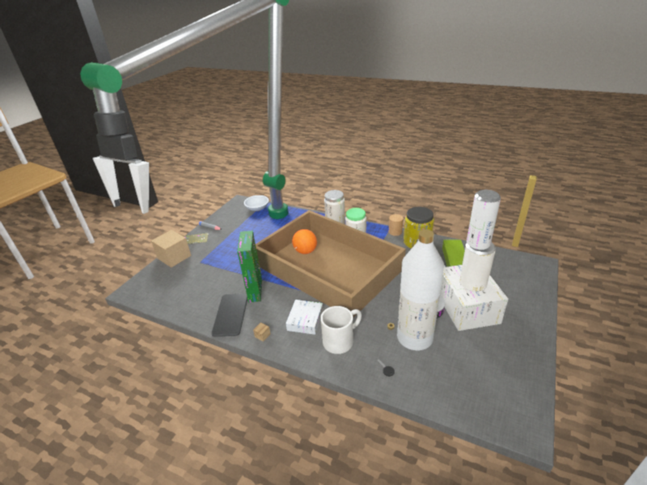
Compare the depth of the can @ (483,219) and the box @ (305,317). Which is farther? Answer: The box.
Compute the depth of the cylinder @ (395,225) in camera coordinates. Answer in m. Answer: Approx. 1.35 m.
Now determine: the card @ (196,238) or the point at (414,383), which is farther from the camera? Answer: The card @ (196,238).
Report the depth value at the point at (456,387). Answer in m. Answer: Approx. 0.90 m.
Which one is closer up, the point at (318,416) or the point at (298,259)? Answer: The point at (298,259).
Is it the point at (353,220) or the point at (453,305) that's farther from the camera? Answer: The point at (353,220).
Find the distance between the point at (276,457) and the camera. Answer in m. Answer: Approx. 1.40 m.
